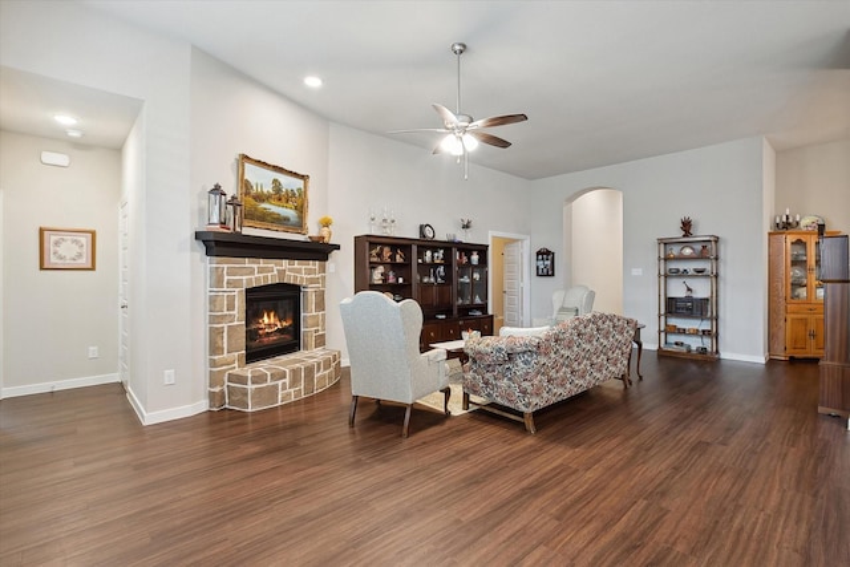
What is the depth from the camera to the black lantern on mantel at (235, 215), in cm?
398.0
